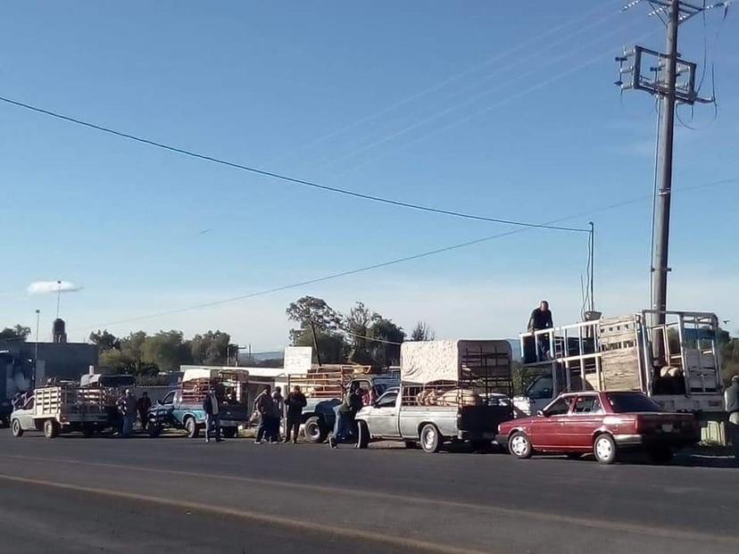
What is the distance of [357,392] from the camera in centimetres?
2717

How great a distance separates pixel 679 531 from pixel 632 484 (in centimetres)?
469

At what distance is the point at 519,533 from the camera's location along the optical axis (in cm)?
1034

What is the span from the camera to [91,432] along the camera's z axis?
118 feet

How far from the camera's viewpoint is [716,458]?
20859 millimetres

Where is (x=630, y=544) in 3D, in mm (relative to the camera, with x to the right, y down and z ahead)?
(2453, 2515, 9516)

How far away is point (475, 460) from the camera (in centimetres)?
2056

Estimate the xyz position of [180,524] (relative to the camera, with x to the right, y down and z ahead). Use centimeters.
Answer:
(-214, 281, 1150)

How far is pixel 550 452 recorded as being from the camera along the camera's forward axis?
68.4ft

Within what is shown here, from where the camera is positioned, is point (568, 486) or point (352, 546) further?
point (568, 486)

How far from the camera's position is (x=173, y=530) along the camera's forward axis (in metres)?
11.1

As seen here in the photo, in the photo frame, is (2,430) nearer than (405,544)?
No

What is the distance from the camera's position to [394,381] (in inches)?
1163

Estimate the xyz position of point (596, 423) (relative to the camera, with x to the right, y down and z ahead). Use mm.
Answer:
(4408, 2840, 19656)

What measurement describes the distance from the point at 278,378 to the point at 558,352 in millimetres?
15078

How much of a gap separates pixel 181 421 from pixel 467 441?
44.9ft

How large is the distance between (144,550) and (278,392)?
66.2ft

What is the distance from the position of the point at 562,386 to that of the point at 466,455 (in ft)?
11.8

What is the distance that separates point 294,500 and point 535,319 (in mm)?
13950

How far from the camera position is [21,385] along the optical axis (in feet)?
146

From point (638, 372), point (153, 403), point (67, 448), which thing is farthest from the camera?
point (153, 403)

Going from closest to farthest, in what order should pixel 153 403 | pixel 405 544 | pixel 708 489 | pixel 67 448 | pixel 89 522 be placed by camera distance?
1. pixel 405 544
2. pixel 89 522
3. pixel 708 489
4. pixel 67 448
5. pixel 153 403
